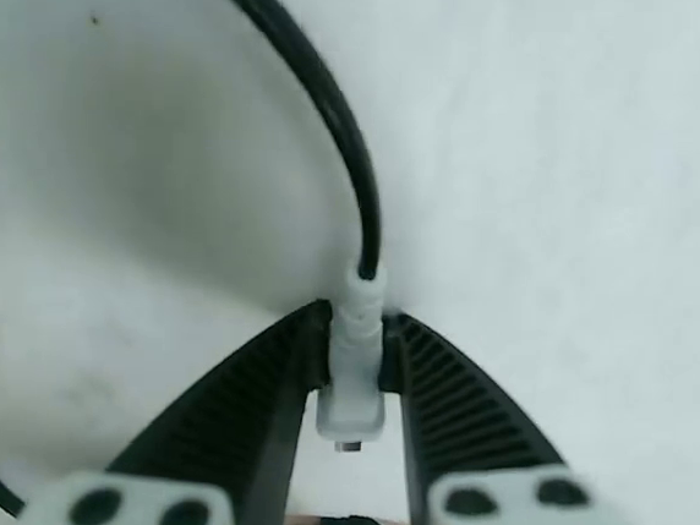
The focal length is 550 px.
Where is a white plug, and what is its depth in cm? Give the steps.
Pixel: (350, 377)
Edge pixels: (328, 356), (382, 357)
Size in the image = √((382 - 328)² + (357 - 356)²) = 54 px
True size ≈ 1.2 cm
Distance from the camera = focal length × true size / size in the image = 550 × 1.2 / 54 = 12.2 cm
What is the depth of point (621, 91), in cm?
9.0
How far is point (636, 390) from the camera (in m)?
0.137
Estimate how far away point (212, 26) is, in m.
0.090
